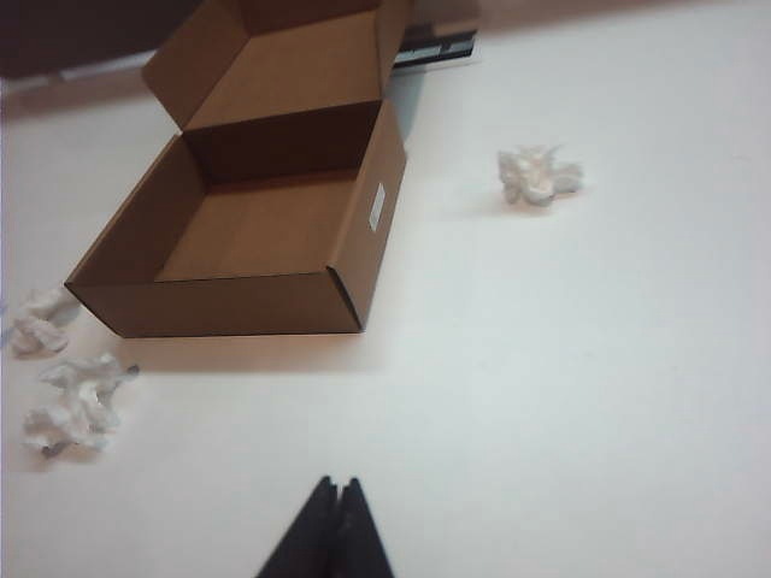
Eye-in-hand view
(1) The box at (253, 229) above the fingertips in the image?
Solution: yes
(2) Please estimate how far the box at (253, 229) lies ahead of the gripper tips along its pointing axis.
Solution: 35.9 centimeters
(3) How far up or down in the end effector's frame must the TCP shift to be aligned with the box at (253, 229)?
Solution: down: 12.0 centimeters
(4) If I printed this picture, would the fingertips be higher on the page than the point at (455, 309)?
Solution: no
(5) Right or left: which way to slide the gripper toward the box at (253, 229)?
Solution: left
